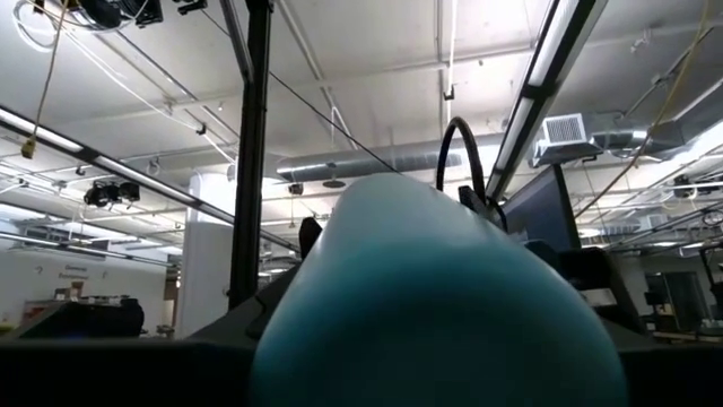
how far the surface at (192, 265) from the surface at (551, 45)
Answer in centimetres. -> Best guess: 343.0 centimetres.
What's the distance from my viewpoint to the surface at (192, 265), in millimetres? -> Looks like 3570 millimetres.
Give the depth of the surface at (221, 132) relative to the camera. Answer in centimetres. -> It's about 358.6 centimetres away.
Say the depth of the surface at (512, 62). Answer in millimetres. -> 2942 millimetres.
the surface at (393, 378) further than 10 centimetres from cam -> No.
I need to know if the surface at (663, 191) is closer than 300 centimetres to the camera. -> No.
